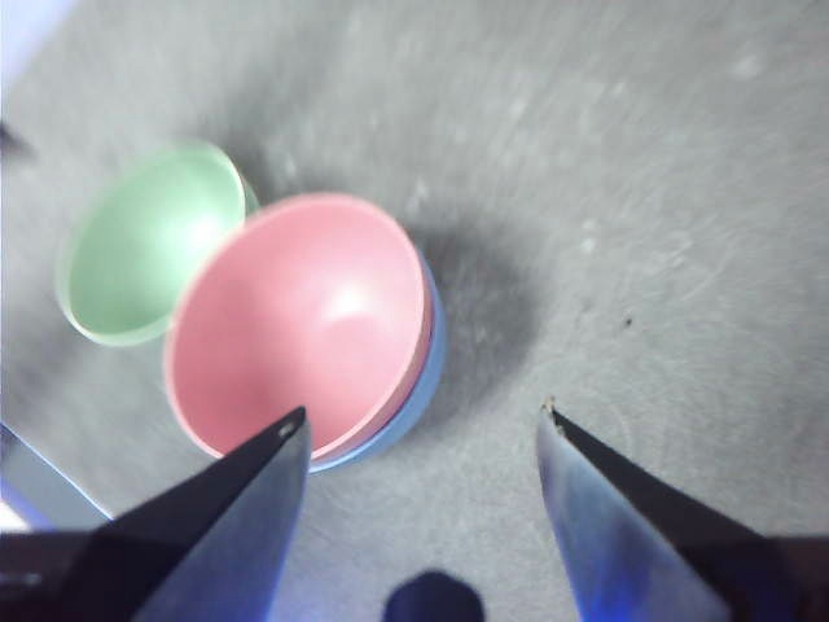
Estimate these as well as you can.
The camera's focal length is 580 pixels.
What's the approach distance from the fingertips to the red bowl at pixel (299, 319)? 0.242 m
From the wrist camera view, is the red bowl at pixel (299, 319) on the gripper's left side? Yes
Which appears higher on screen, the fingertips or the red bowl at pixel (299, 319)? The red bowl at pixel (299, 319)
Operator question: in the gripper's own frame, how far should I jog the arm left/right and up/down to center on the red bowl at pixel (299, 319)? Left 0.082 m, down 0.073 m
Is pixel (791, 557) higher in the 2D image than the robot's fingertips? No
